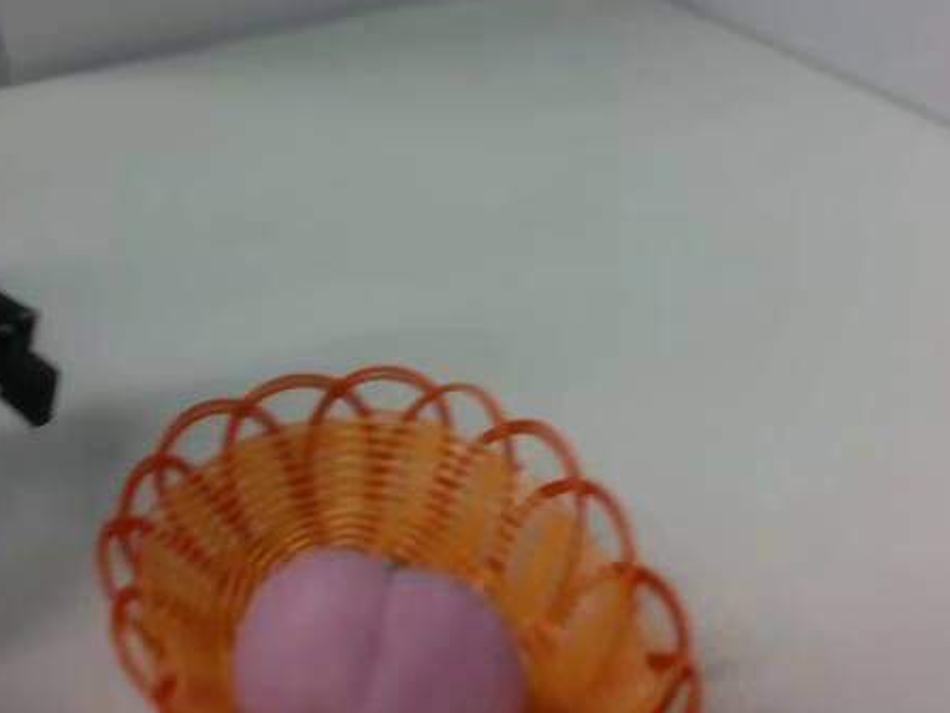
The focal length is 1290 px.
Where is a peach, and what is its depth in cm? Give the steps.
Position in the image: (380, 671)
Edge pixels: (233, 658), (520, 658)
Span in pixels = 520 - 233 = 287 px
Actual span ~ 6.2 cm
Depth = focal length * actual span / span in pixels = 1290 * 6.2 / 287 = 27.9 cm
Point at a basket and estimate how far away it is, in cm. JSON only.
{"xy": [307, 479], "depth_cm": 36.7}
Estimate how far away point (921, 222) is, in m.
0.496
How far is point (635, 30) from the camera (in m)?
0.724
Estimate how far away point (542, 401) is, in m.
0.422
